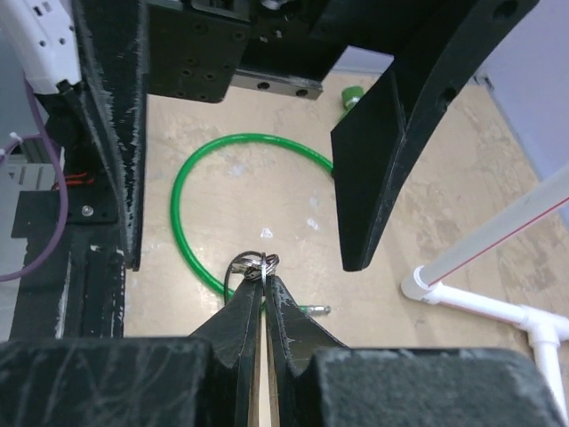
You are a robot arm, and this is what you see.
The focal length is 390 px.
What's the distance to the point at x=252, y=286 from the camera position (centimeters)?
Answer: 12.4 cm
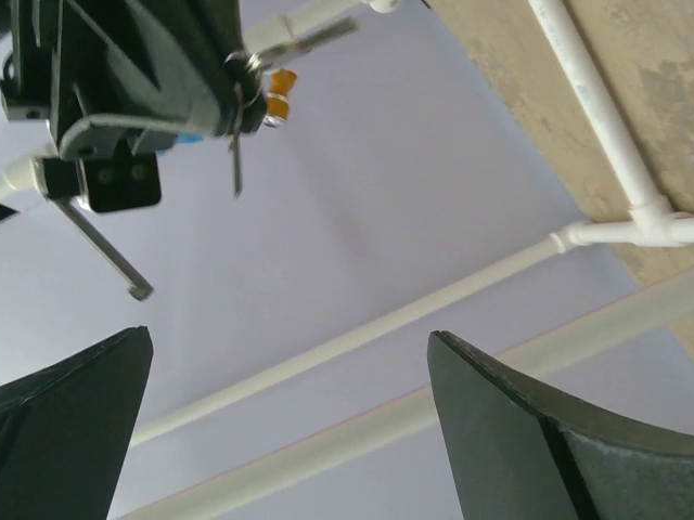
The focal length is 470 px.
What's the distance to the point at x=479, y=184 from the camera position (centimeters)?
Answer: 75.2 cm
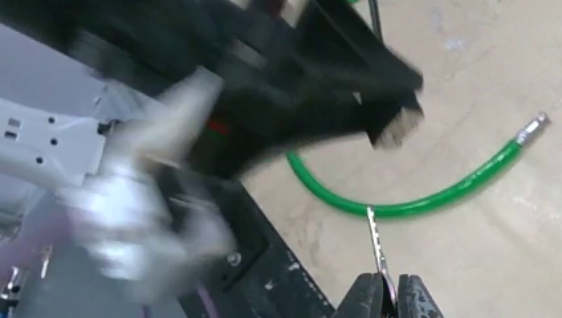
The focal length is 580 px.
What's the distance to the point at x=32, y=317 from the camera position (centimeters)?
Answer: 76.7 cm
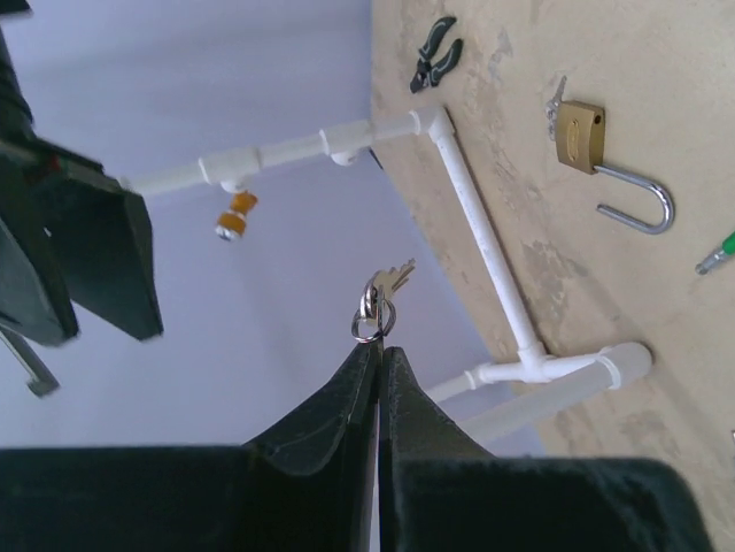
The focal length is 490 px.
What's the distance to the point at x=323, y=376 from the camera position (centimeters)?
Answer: 81.6 cm
